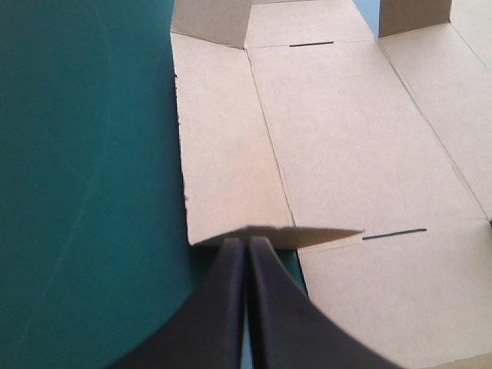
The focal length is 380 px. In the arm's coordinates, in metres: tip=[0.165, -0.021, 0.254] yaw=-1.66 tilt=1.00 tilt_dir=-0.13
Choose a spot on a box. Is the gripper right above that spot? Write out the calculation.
Box: at (347, 131)
Going straight down, the gripper lands at: (235, 368)
Offset right in the picture ≈ 0.123 m
Offset up in the picture ≈ 0.225 m
Picture right, in the arm's axes = (cos(yaw), sin(yaw)) = (cos(-1.66), sin(-1.66)) = (-0.089, -0.996)
Picture up, in the arm's axes = (-sin(yaw), cos(yaw)) = (0.996, -0.089)
Move = offset right · picture right + offset up · picture up = 0.123 · (-0.089, -0.996) + 0.225 · (0.996, -0.089) = (0.213, -0.143) m
Target = tip + move = (0.165, -0.021) + (0.213, -0.143) = (0.378, -0.164) m
Length of the move = √(0.213² + (-0.143)²) = 0.257 m
Lined up (within 0.02 m)? 0.257 ≥ 0.02, so no
